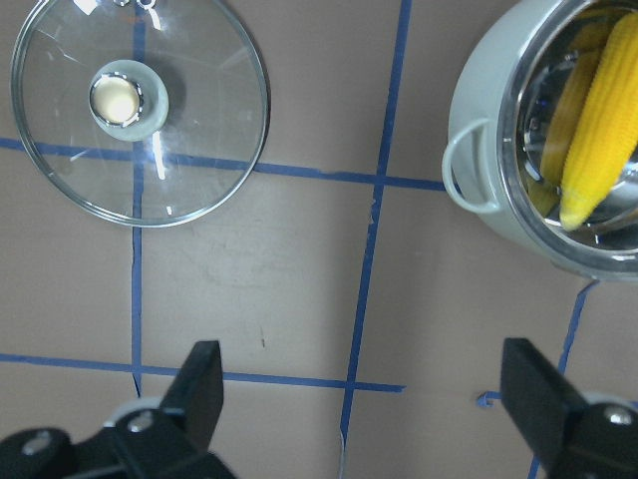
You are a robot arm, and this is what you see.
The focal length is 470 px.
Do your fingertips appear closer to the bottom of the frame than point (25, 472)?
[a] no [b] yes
[a] no
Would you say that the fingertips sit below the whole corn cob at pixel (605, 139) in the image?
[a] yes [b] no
[a] yes
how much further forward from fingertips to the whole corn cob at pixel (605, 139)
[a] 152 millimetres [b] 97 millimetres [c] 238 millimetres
[c] 238 millimetres
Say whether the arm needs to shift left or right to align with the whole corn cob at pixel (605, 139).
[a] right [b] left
[a] right
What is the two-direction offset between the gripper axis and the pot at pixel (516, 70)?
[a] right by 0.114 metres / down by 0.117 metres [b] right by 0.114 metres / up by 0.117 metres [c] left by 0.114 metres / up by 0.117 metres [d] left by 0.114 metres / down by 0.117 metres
[b] right by 0.114 metres / up by 0.117 metres
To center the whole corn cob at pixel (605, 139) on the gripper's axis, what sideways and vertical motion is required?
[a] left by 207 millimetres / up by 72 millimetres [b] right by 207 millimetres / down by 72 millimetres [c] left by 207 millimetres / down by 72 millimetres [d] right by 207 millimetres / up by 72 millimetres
[d] right by 207 millimetres / up by 72 millimetres
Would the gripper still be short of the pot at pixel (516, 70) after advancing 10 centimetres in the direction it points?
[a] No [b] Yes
[b] Yes
